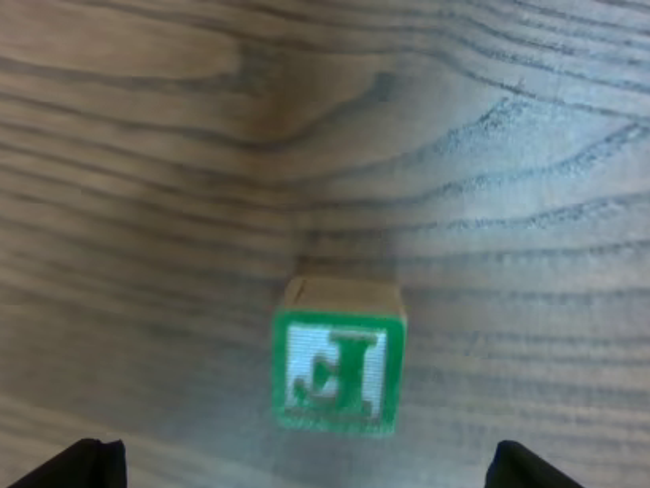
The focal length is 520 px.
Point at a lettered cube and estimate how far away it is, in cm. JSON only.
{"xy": [339, 320], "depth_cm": 12.6}
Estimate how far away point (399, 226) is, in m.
0.140
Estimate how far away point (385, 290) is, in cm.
14.4
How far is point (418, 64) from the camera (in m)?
0.129
